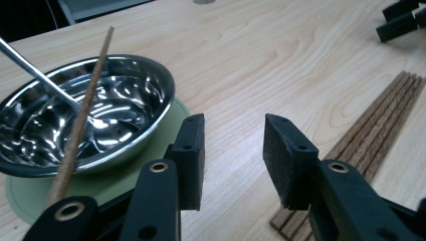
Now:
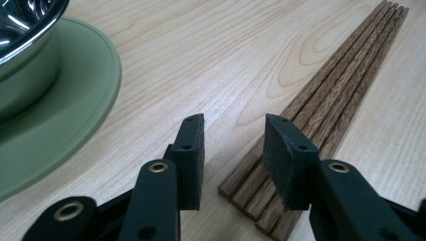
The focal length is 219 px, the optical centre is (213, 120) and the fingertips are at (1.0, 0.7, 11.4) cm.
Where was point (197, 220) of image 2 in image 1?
out of view
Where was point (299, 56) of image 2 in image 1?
[330, 120]
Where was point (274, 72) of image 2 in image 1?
[309, 133]
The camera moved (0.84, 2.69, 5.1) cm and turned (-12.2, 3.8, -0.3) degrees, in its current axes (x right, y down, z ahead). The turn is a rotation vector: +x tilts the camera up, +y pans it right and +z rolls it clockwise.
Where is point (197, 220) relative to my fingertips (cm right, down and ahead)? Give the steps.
Match in image 1: out of view, so can't triangulate
Estimated depth ≈ 11.3 cm
Right of the camera = (x - centre x) · depth / focal length = (197 - 213) · 11.3 / 219 = -0.8 cm
Down from the camera = (y - centre y) · depth / focal length = (220 - 120) · 11.3 / 219 = 5.2 cm
Offset = (right, down, depth) - fingertips = (-0.8, 5.2, 11.3) - (1.0, 0.7, 11.4) = (-1.8, 4.5, -0.1) cm
Between the fingers? no
